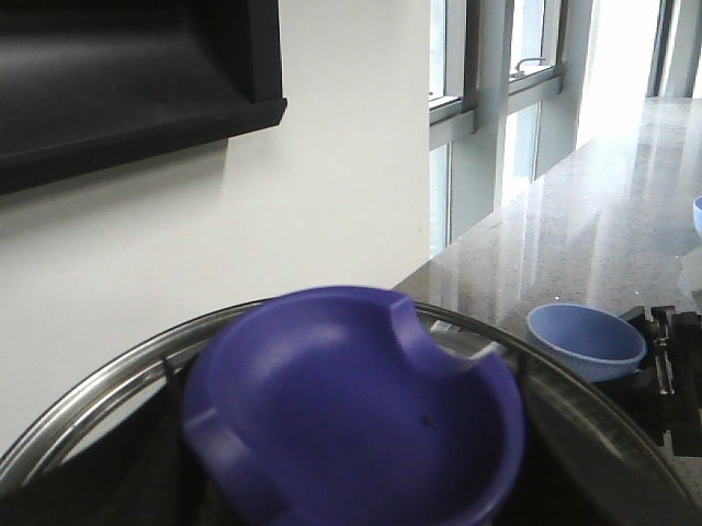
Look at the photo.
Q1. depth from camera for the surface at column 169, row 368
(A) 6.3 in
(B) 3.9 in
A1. (B)

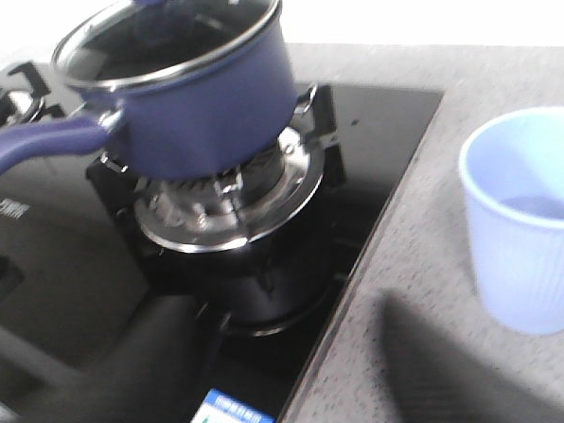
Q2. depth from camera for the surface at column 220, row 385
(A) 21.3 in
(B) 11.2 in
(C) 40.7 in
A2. (B)

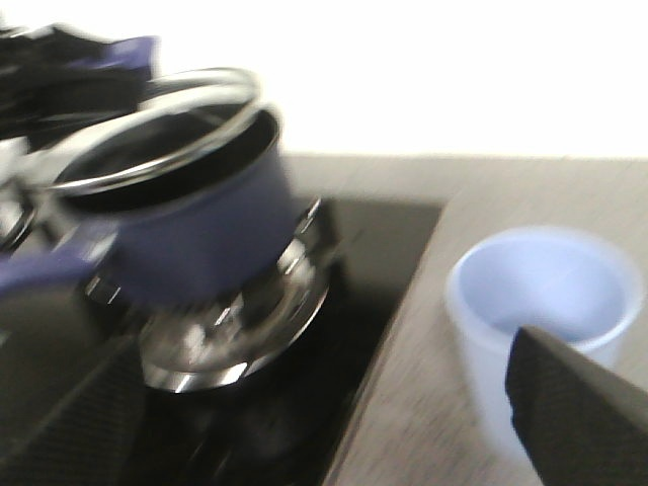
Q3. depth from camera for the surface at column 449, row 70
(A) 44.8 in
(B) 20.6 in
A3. (B)

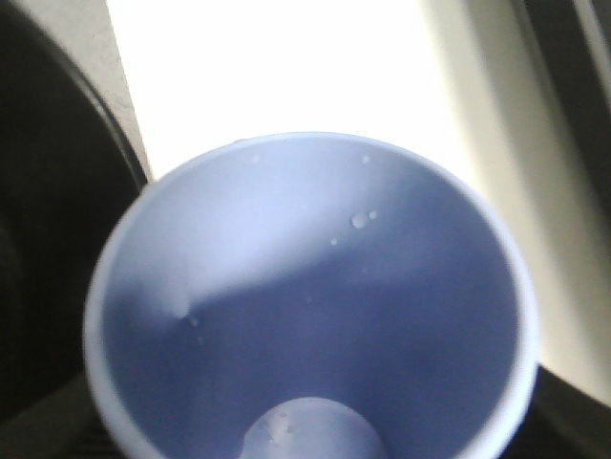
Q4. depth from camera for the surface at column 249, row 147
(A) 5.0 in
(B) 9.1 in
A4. (A)

